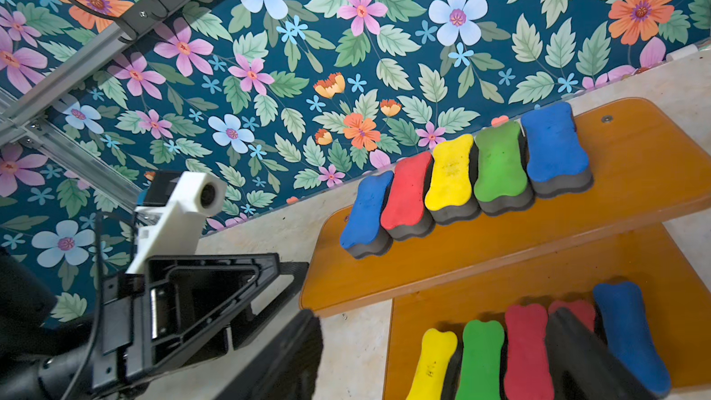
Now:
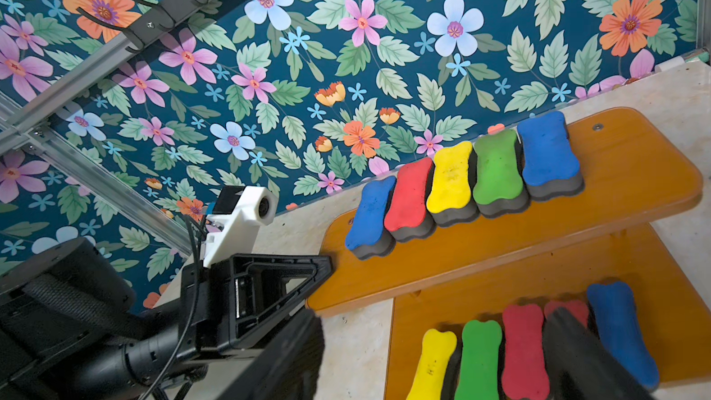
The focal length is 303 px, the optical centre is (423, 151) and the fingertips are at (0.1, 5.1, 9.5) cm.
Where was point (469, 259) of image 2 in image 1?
[470, 260]
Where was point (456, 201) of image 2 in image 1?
[456, 198]
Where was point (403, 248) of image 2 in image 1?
[401, 247]
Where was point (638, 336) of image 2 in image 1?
[648, 339]
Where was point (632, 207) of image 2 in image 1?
[645, 205]
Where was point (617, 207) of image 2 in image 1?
[632, 205]
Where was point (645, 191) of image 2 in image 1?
[664, 188]
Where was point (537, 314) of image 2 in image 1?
[541, 314]
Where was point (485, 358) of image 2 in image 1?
[487, 360]
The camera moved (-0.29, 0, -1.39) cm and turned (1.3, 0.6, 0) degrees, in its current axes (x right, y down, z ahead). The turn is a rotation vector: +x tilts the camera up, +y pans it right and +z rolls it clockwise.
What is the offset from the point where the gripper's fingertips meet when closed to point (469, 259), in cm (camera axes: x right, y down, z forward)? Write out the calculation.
Match in image 1: (470, 260)
Lens distortion: small
Without the rotation = (470, 260) rotated by (-1.3, -0.6, 0) degrees = (467, 268)
Disparity in y = 268 - 259 = 9 px, too small to triangulate
Depth by eye ≈ 20.7 cm
Right of the camera ≈ 3.1 cm
Down from the camera ≈ 6.9 cm
From the fingertips = (right, down, depth) - fingertips = (3.1, 6.9, 20.7) - (0.1, 5.1, 9.5) = (3.0, 1.8, 11.2) cm
If I closed now, would that point be between the fingertips? no
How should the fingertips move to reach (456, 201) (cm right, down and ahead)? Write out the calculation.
Match in image 1: (456, 198)
Lens distortion: small
Without the rotation = (456, 198) rotated by (-1.3, -0.6, 0) degrees = (453, 205)
Disparity in y = 205 - 201 = 4 px, too small to triangulate
Depth by eye ≈ 22.2 cm
Right of the camera ≈ 2.4 cm
Down from the camera ≈ 3.4 cm
From the fingertips = (right, down, depth) - fingertips = (2.4, 3.4, 22.2) - (0.1, 5.1, 9.5) = (2.3, -1.7, 12.7) cm
If I closed now, would that point be between the fingertips? no
